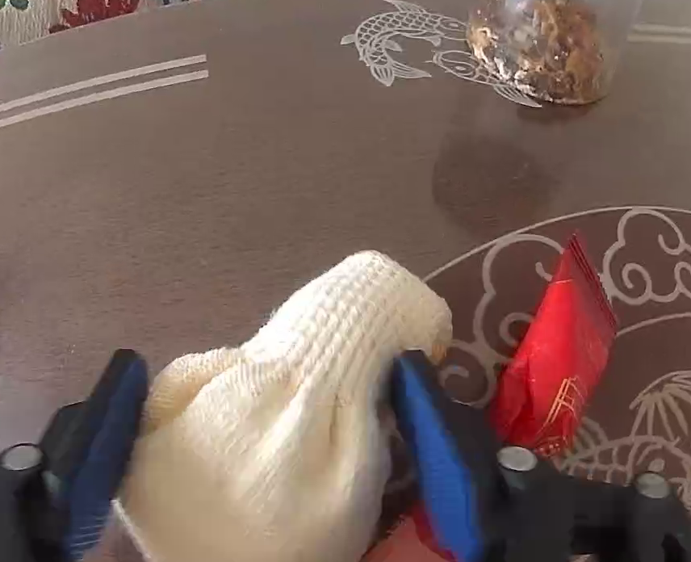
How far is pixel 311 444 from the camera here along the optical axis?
103 millimetres

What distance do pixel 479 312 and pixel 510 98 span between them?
0.121m

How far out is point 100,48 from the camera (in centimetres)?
24.5

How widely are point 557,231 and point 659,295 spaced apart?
5.4 centimetres

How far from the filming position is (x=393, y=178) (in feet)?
0.658

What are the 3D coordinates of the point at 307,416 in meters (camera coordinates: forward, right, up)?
(0.104, -0.008, -0.029)

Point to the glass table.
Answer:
(35, 239)

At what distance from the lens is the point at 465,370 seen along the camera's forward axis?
0.531ft

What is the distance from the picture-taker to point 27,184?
19.1cm

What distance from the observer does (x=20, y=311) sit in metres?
0.161

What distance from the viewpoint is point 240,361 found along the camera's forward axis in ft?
0.367

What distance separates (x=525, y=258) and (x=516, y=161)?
0.166ft

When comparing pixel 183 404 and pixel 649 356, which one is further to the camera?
pixel 649 356

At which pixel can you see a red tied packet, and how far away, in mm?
[552, 360], 128 mm

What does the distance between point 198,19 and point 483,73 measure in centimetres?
17.0

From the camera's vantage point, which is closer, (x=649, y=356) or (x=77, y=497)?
(x=77, y=497)

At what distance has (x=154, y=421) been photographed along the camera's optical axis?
0.340 feet

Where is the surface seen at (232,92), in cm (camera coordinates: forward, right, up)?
(22.4, -5.4, 9.1)

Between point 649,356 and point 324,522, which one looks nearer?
point 324,522

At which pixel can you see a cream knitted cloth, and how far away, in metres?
(278, 449), 0.099 metres
